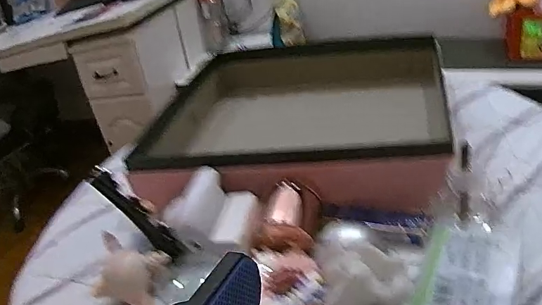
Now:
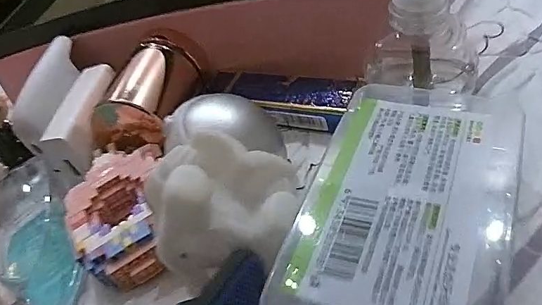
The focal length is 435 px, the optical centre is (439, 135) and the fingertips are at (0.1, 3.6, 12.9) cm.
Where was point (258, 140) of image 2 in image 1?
[380, 249]
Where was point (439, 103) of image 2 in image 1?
[477, 229]
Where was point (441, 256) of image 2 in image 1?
[486, 301]
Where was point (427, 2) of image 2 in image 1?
[469, 173]
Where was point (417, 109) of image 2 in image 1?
[467, 233]
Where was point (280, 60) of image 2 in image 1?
[371, 197]
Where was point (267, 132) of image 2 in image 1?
[382, 244]
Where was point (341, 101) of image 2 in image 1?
[417, 225]
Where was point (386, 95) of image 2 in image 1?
[450, 225]
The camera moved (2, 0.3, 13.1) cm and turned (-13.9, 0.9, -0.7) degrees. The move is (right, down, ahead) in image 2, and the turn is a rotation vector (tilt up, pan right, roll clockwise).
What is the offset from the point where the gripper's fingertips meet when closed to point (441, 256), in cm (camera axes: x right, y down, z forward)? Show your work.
Same point in image 1: (486, 301)
Lens distortion: too large to triangulate
Depth: about 10.3 cm
Right of the camera = (x - centre x) * depth / focal length = (441 - 439) * 10.3 / 435 = 0.0 cm
Down from the camera = (y - centre y) * depth / focal length = (256 - 135) * 10.3 / 435 = 2.9 cm
Offset = (right, down, depth) - fingertips = (0.0, 2.9, 10.3) - (0.1, 3.6, 12.9) = (-0.1, -0.7, -2.6) cm
Between the fingers? maybe
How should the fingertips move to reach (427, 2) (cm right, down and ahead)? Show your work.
Same point in image 1: (469, 173)
Lens distortion: small
Corrected for the turn = (469, 173) rotated by (13.9, -0.9, 0.7) degrees = (463, 67)
Parallax in y = 67 - 2 = 65 px
Pixels from centre = 67 - 135 = -68 px
Depth = (focal length * move down - pixels from centre * move ahead) / parallax = (435 * 0.3 - (-68) * 13.1) / 65 = (130.5 - (-890.8)) / 65 = 1021.3 / 65 = 15.7 cm
Right of the camera: about -0.5 cm
Down from the camera: about -5.0 cm
Offset = (right, down, depth) - fingertips = (-0.5, -5.0, 15.7) - (0.1, 3.6, 12.9) = (-0.6, -8.6, 2.8) cm
Between the fingers? no
